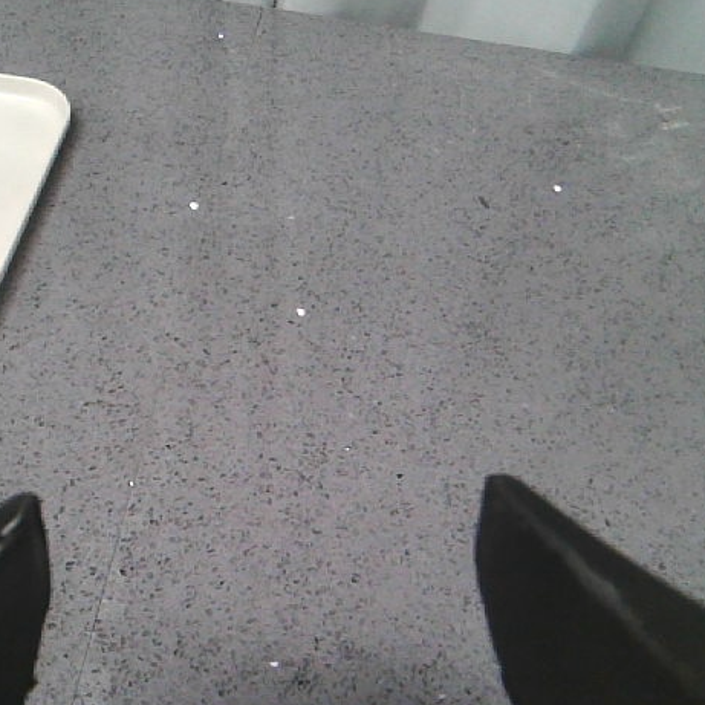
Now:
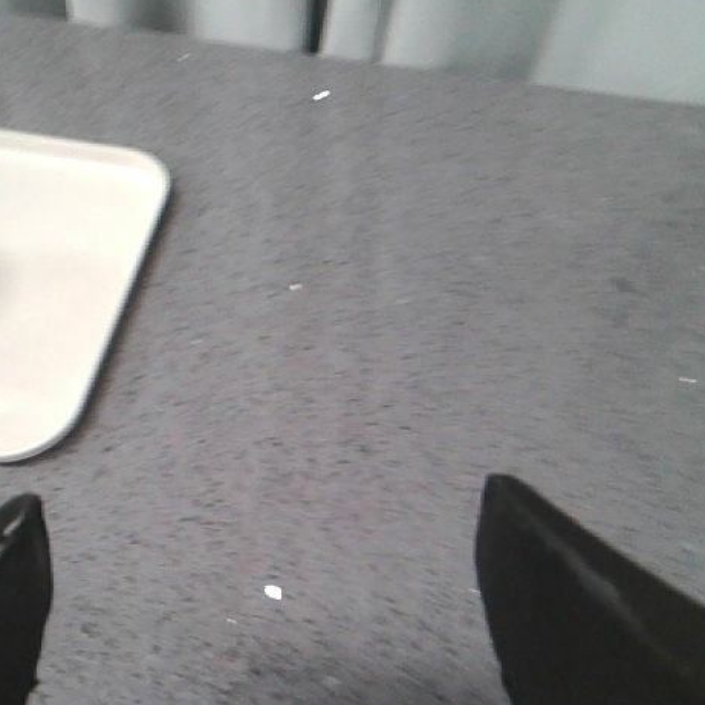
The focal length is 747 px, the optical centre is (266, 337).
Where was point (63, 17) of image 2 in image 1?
out of view
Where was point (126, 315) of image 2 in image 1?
[31, 230]
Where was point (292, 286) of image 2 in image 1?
[192, 205]
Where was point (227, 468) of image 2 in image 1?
[128, 360]
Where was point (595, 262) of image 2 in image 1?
[463, 184]
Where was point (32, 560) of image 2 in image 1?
on the gripper
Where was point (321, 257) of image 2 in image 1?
[218, 179]
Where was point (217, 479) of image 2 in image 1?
[119, 369]
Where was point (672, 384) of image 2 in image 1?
[523, 283]
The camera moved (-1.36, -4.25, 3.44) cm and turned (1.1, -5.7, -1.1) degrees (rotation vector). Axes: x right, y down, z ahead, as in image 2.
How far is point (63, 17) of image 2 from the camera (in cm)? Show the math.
Match in image 1: out of view, so can't triangulate
Depth: about 59.3 cm
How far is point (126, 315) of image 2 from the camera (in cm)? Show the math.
Match in image 1: (31, 230)
Lens distortion: small
Corrected for the turn = (31, 230) rotated by (-1.1, 5.7, 1.1) degrees = (113, 243)
Parallax in y = 243 - 315 = -72 px
Pixels from centre = 243 - 337 = -94 px
Depth = (focal length * move down - pixels from centre * move ahead) / parallax = (747 * (-4.25) - (-94) * 3.44) / (-72) = (-3174.75 - (-323.36)) / (-72) = -2851.39 / (-72) = 39.6 cm
